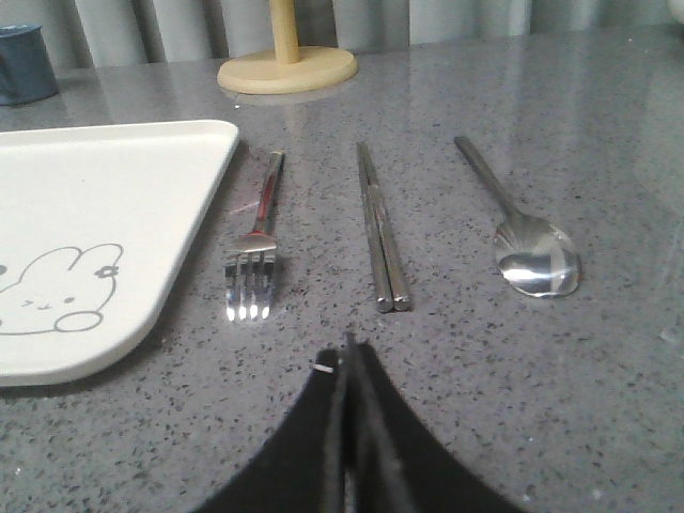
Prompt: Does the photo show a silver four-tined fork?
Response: Yes.

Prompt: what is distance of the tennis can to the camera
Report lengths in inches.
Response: The camera can't see the tennis can from here.

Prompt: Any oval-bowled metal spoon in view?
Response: Yes.

